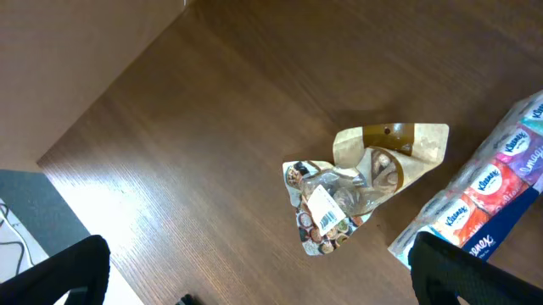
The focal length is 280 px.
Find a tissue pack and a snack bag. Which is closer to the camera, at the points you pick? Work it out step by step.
Tissue pack: pixel (484, 203), depth ≈ 30.9 cm
Snack bag: pixel (356, 191), depth ≈ 34.2 cm
Compare the depths: 30.9 < 34.2
Closer to the camera: tissue pack
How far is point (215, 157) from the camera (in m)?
0.432
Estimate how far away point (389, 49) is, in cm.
42.3
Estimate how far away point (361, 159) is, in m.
0.357
